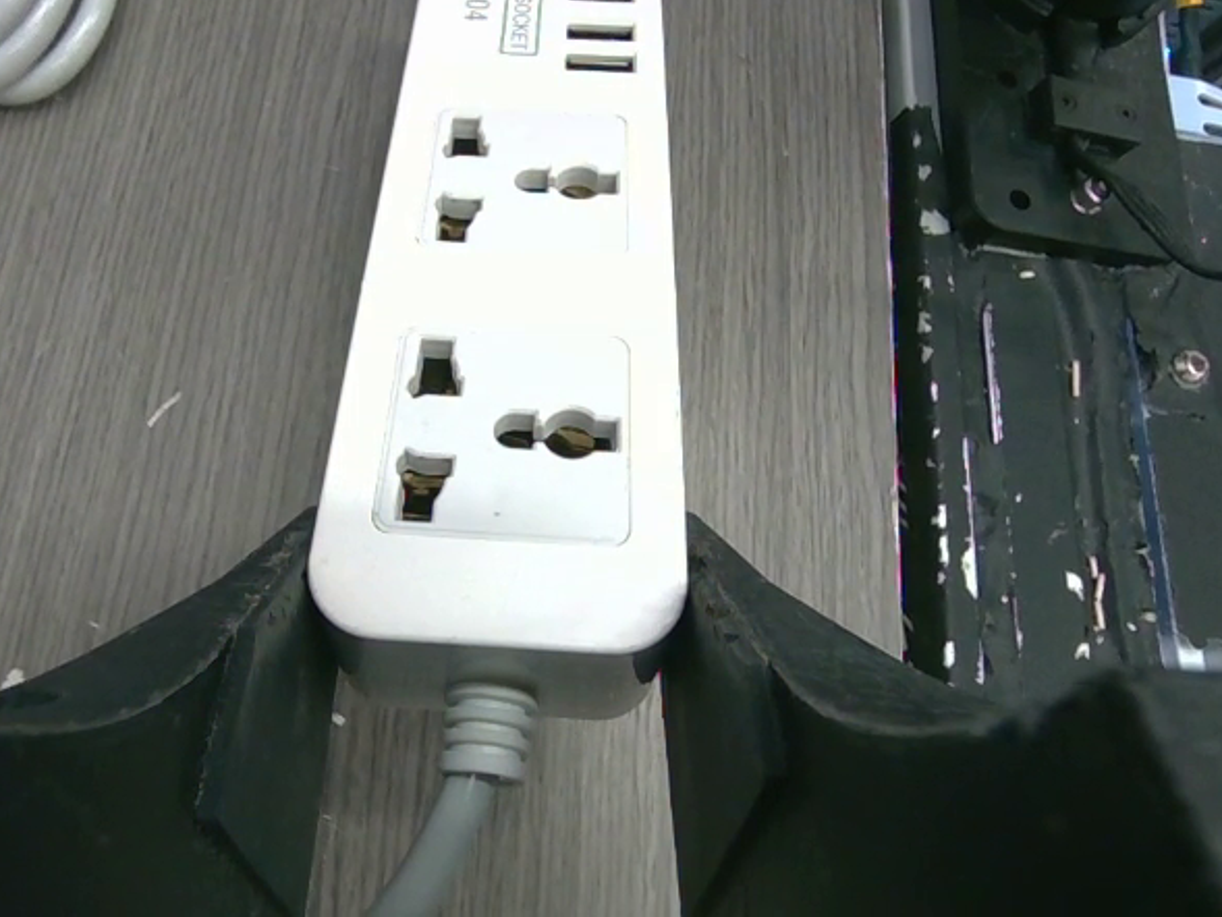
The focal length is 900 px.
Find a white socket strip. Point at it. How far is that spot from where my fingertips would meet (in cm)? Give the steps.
Where the fingertips would meet: pixel (492, 532), depth ~ 14.9 cm
White socket strip: pixel (498, 538), depth ~ 11.4 cm
Ahead = object depth - fingertip depth = 11.4 - 14.9 = -3.5 cm
Right of the fingertips ~ 0.1 cm
Down from the fingertips ~ -0.4 cm
Straight-line distance = sqrt(ahead**2 + right**2 + down**2) = sqrt((-3.5)**2 + 0.1**2 + (-0.4)**2) = 3.5 cm
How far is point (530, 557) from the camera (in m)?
0.112
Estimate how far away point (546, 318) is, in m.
0.132
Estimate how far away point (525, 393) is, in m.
0.125
